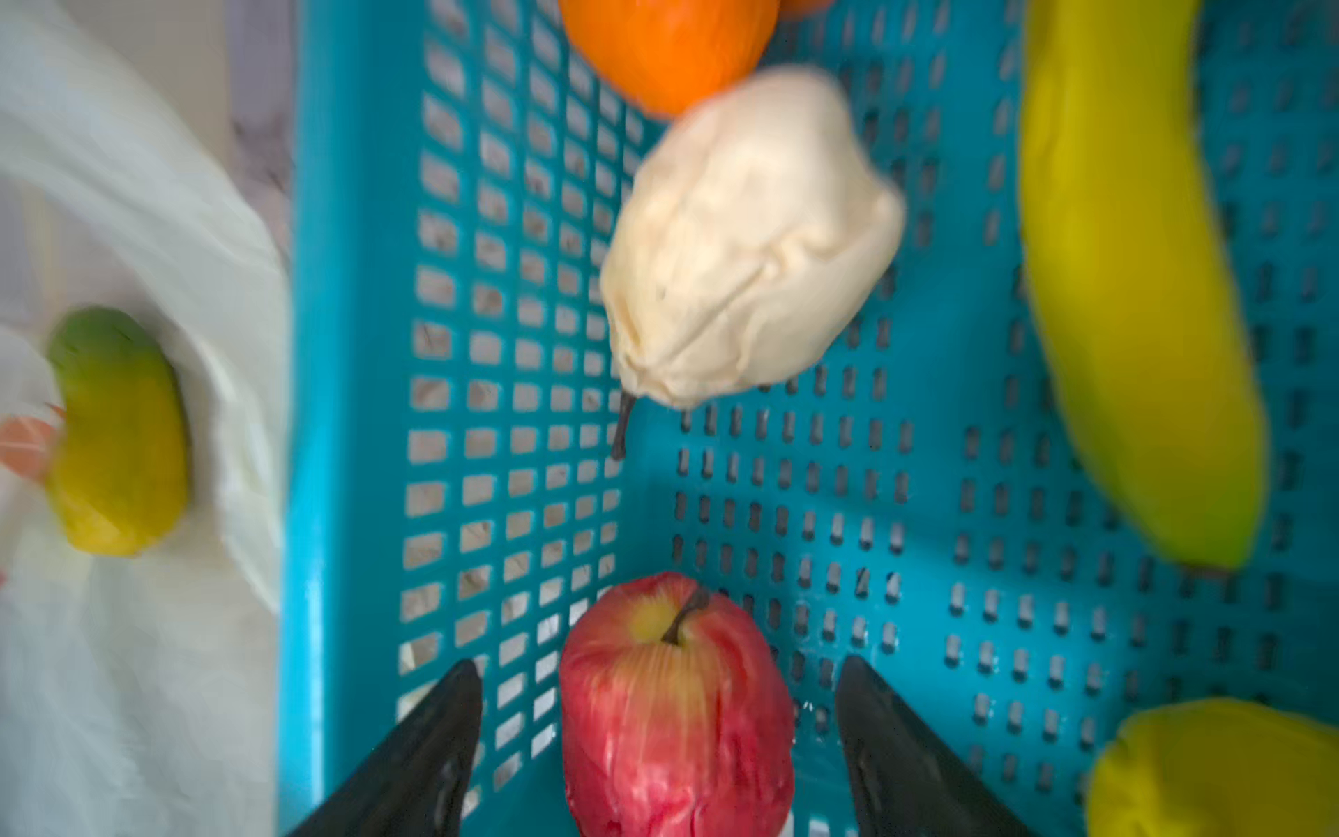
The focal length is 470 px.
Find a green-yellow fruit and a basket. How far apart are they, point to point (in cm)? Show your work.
Green-yellow fruit: at (118, 478), depth ≈ 21.9 cm
Basket: at (881, 498), depth ≈ 14.9 cm
Gap in the image plane ≈ 32.4 cm
Depth gap = 21.9 - 14.9 = 7.0 cm
Total distance = √(gap in the image plane² + depth gap²) = √(32.4² + 7.0²) = 33.1 cm
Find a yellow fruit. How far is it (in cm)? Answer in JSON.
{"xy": [1211, 768], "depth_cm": 9.8}
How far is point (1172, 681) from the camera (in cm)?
12.8
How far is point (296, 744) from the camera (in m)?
0.086
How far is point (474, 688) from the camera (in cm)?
9.1
